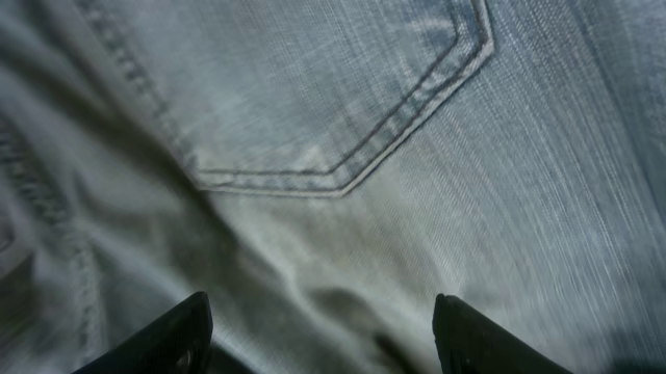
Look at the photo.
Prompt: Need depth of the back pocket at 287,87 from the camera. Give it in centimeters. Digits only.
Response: 12

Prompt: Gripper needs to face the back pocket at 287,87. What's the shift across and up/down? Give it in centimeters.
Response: 2 left, 5 up

